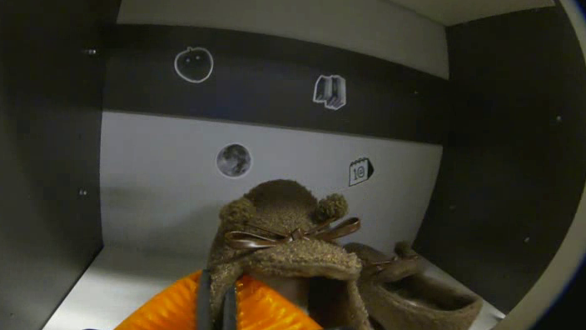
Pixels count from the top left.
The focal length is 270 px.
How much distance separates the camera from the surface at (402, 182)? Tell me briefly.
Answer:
The depth is 0.378 m.
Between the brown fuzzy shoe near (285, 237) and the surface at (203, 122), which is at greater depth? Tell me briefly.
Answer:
The surface at (203, 122) is the farther one.
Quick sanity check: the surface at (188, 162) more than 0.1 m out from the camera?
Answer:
yes
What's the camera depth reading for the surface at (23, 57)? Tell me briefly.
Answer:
I'd say 0.082 m.
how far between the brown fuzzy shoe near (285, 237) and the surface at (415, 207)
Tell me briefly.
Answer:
The distance is about 0.335 m.
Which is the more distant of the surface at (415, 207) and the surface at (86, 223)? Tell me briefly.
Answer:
The more distant is the surface at (415, 207).
